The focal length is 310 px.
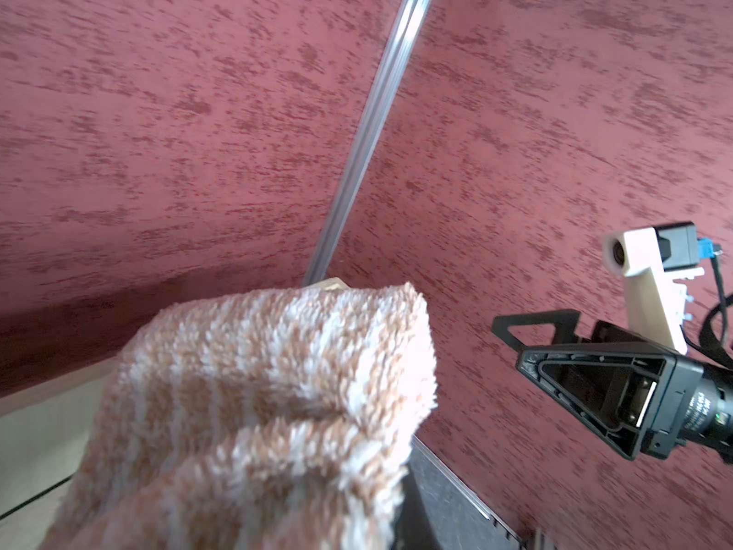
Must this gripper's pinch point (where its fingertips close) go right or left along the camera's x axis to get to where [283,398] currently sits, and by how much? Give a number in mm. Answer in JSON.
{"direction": "left", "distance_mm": 26}

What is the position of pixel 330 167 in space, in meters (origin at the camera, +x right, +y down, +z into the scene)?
(-0.076, -0.217, 0.667)

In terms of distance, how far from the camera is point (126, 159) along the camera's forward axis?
0.367 m

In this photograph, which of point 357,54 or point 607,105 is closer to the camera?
point 607,105

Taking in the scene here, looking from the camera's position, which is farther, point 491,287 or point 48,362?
point 491,287

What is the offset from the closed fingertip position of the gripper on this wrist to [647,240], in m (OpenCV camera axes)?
(0.200, -0.073, 0.121)

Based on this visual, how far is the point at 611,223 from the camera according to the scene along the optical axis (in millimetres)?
487

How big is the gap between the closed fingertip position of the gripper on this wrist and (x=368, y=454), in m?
0.026

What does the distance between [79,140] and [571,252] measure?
68.8 centimetres

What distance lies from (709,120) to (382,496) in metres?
0.627

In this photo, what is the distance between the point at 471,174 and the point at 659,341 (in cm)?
43.4

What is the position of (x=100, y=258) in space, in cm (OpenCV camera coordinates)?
(-34.4, -2.0, 41.0)

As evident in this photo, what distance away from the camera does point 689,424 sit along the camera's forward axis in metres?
0.205

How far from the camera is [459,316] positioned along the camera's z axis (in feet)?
2.168

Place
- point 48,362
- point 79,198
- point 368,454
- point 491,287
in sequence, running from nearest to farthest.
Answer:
point 368,454, point 79,198, point 48,362, point 491,287

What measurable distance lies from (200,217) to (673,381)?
55.8 cm

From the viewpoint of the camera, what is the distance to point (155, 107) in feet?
1.178

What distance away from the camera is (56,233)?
1.173ft

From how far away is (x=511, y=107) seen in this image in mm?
529

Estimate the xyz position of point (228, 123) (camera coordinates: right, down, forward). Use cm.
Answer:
(-19.2, -19.8, 43.6)

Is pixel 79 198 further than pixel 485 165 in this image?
No

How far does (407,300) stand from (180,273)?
20.86 inches

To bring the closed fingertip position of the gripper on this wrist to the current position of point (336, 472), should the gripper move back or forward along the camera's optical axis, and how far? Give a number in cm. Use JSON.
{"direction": "back", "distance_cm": 2.7}

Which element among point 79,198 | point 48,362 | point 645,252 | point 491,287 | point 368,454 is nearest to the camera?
point 368,454

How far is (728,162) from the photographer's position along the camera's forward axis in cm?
40.5

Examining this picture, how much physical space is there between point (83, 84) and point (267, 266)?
0.425 meters

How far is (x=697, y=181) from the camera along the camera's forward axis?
0.424m
